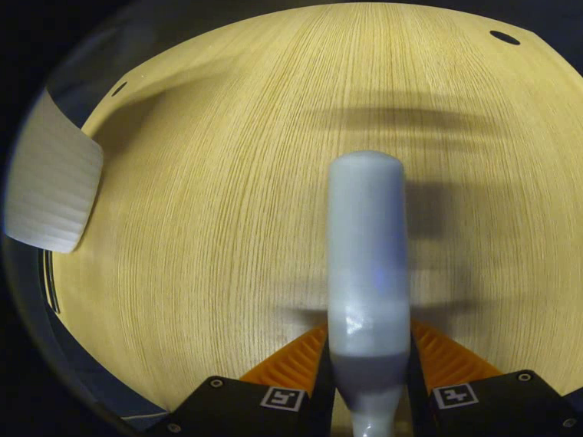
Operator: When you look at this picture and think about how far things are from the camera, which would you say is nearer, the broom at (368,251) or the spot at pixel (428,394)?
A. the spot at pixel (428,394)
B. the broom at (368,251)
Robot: A
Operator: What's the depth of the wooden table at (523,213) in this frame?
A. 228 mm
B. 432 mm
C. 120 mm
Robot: C
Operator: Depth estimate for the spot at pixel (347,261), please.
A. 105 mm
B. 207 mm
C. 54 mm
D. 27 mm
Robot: A
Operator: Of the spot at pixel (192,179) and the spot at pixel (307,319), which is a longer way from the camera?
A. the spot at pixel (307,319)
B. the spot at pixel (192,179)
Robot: B
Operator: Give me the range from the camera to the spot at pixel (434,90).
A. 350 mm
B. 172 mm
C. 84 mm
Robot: B
